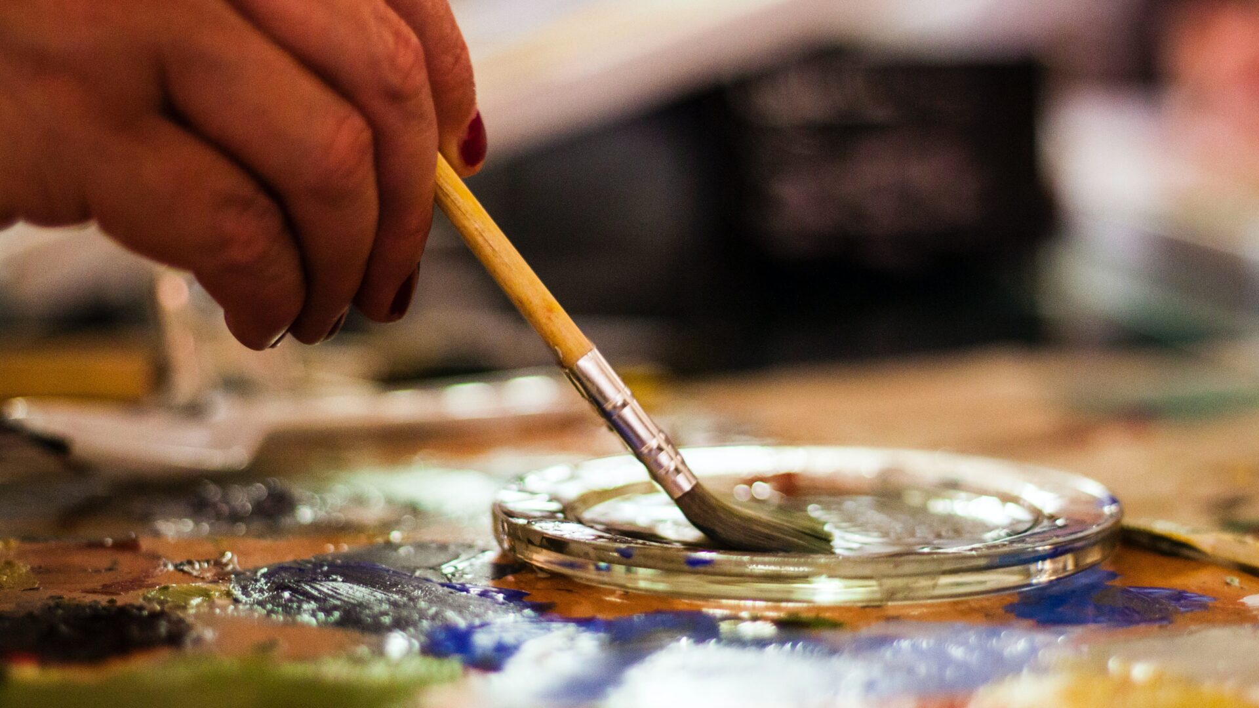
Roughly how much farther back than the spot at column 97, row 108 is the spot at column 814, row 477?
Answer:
9.6 cm
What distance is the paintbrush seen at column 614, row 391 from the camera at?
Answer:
26.2 cm
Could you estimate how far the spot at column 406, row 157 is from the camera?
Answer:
25.1 cm
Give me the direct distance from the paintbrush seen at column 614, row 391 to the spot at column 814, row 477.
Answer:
8.5 cm
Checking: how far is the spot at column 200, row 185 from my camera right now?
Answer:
24.2 cm
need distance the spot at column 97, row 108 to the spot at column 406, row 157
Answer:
4.6 cm
